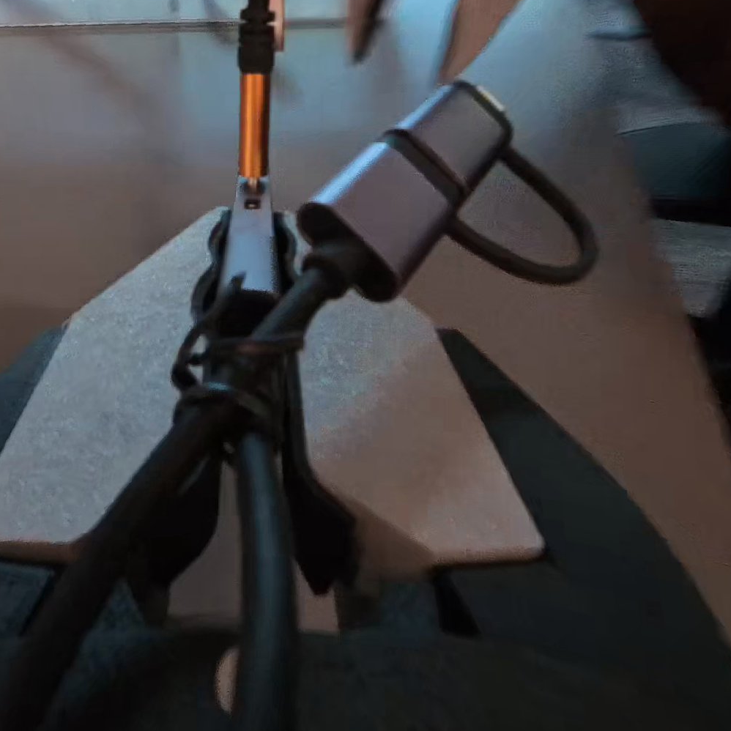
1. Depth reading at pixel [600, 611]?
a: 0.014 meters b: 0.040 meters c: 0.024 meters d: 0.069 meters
d
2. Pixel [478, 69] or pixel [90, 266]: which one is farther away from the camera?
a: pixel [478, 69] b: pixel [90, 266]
a
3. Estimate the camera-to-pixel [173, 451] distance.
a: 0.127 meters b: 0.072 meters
b
